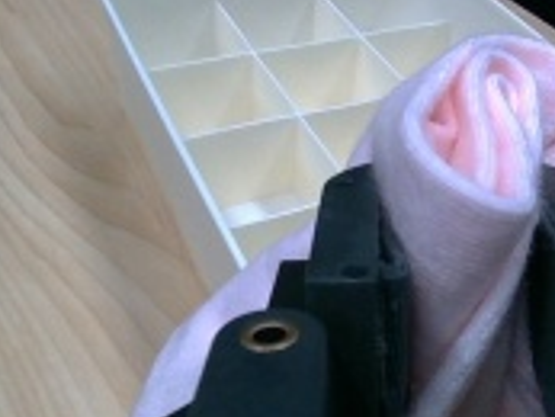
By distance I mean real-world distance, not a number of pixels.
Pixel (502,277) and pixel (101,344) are 23.8 centimetres apart.
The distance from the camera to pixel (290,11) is 41.4 centimetres.
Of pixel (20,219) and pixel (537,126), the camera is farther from pixel (20,219).
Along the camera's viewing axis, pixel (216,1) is 39.6 centimetres out.
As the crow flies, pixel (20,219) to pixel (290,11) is 18.8 centimetres.
